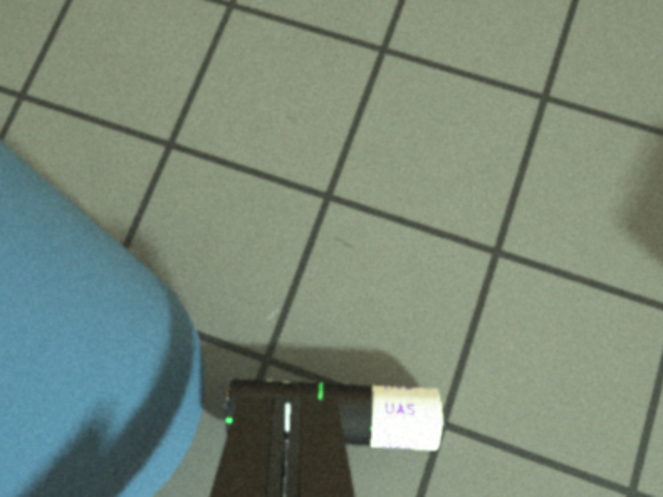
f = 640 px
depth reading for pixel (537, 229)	17.3 cm
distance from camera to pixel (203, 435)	15.9 cm
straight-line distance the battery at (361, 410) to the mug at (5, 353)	9.6 cm
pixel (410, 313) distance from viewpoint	16.7 cm
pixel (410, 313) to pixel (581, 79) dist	8.3 cm
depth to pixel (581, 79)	18.5 cm
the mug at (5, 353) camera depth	6.3 cm
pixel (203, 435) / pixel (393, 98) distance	10.5 cm
